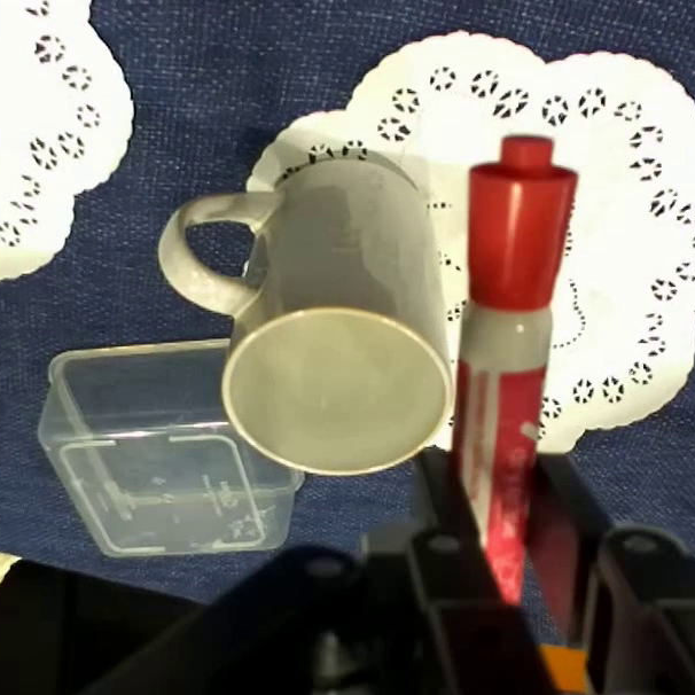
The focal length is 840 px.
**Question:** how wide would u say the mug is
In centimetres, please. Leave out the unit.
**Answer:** 8.3

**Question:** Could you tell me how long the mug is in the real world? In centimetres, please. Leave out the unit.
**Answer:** 12.7

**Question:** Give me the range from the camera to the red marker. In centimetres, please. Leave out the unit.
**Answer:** 14.1

